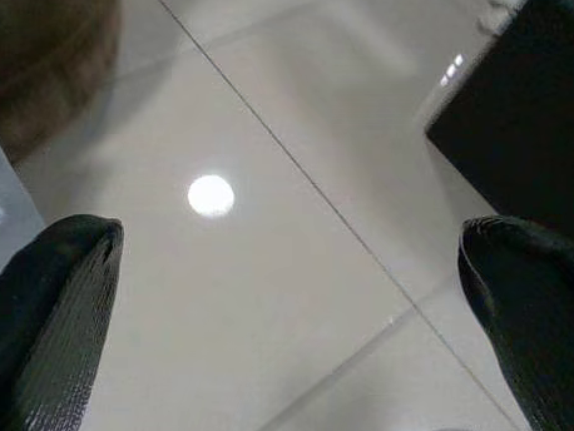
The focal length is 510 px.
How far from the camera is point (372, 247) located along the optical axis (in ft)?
2.538

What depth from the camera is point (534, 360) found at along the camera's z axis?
84 mm

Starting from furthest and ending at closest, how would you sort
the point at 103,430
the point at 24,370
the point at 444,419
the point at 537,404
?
the point at 444,419 → the point at 103,430 → the point at 537,404 → the point at 24,370

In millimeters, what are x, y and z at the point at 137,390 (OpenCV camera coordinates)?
(-181, 210, 610)

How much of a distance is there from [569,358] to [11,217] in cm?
49.9

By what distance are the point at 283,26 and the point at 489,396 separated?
0.695 meters

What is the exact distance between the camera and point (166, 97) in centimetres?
82.4

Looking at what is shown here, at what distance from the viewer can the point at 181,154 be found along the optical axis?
2.576 feet

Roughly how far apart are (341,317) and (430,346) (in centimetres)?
12.6

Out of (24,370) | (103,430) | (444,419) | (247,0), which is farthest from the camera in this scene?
(247,0)

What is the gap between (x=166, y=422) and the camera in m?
0.601

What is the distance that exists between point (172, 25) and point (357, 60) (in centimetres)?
34.6

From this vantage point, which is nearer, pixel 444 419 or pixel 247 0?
pixel 444 419

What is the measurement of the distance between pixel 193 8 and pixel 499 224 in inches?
36.95

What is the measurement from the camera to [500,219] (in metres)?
0.097

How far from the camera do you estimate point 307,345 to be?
683 mm

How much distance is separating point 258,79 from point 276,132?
111mm

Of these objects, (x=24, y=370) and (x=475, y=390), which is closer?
(x=24, y=370)

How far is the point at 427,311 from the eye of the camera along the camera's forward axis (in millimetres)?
738

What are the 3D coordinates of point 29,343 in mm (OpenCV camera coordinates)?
(-31, 15, 59)

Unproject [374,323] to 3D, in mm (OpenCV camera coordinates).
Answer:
(117, 148, 714)

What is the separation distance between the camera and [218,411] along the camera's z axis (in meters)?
0.619
